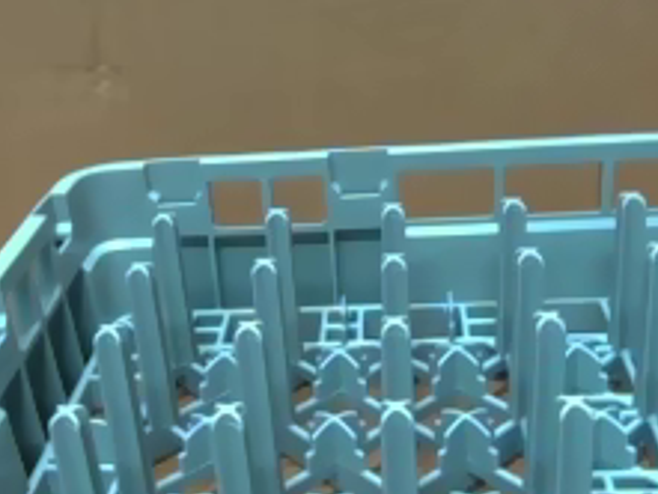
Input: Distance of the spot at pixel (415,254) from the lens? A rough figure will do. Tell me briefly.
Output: Roughly 49 cm.
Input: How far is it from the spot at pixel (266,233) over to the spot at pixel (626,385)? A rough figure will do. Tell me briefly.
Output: Approximately 18 cm.
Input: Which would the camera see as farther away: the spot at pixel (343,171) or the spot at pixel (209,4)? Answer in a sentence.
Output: It would be the spot at pixel (209,4).
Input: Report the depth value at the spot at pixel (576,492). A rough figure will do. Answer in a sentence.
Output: That's 31 cm.
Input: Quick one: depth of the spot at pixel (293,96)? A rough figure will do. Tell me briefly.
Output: Estimated at 59 cm.
